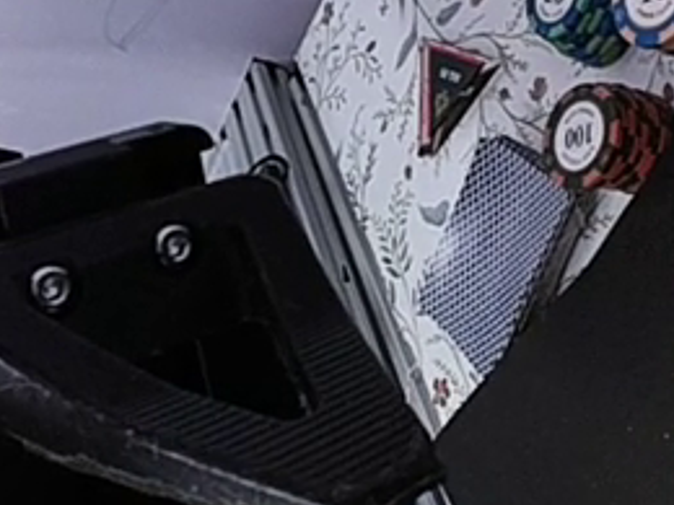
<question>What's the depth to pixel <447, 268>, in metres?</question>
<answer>0.392 metres</answer>
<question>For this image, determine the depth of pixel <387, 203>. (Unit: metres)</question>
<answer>0.491 metres</answer>
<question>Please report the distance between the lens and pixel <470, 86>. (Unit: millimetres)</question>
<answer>427 millimetres</answer>
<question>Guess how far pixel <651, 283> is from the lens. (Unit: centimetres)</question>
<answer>30.5 centimetres</answer>
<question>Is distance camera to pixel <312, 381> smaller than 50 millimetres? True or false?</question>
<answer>False</answer>
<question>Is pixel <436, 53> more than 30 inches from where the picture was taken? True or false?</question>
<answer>False</answer>
